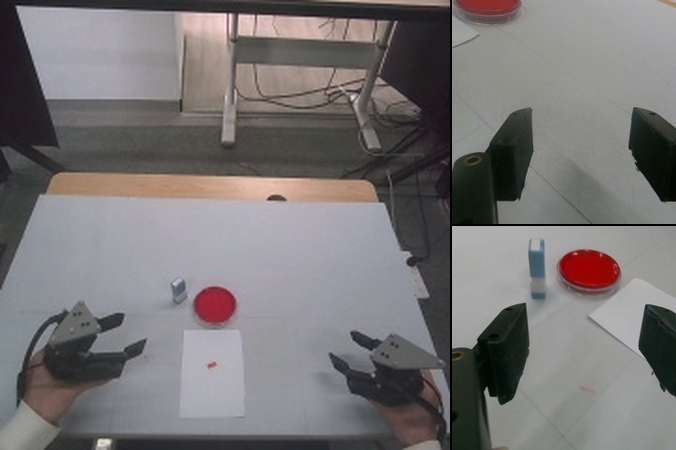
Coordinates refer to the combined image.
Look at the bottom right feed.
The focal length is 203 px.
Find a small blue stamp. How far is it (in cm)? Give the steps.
Location: (536, 268)
Opposite edges: (536, 239), (538, 299)
Size in pixels = sqrt((538 - 536)^2 + (299 - 239)^2) = 60 px
True size ≈ 6.2 cm
Depth = focal length * true size / size in pixels = 203 * 6.2 / 60 = 21.0 cm
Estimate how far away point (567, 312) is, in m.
0.221
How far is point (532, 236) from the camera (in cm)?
30.5
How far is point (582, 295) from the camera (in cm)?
23.8
